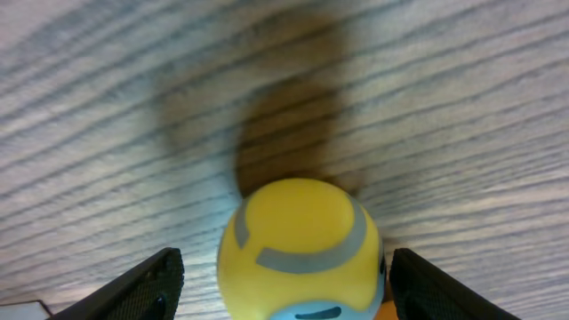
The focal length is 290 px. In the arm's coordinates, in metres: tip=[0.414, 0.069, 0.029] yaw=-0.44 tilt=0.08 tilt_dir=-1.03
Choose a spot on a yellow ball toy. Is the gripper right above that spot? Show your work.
Yellow ball toy: at (300, 260)
Where the gripper would land: (281, 264)
Error right in the picture: about 0.005 m
Error up in the picture: about 0.012 m
Picture right, in the arm's axes = (cos(yaw), sin(yaw)) = (cos(-0.44), sin(-0.44)) = (0.905, -0.426)
Picture up, in the arm's axes = (-sin(yaw), cos(yaw)) = (0.426, 0.905)
Move = error right * picture right + error up * picture up = 0.005 * (0.905, -0.426) + 0.012 * (0.426, 0.905) = (0.010, 0.009) m
Target = tip + move = (0.414, 0.069) + (0.010, 0.009) = (0.424, 0.078) m
Distance to move = sqrt(0.010^2 + 0.009^2) = 0.013 m
Lined up (within 0.02 m)? 0.013 < 0.02, so yes
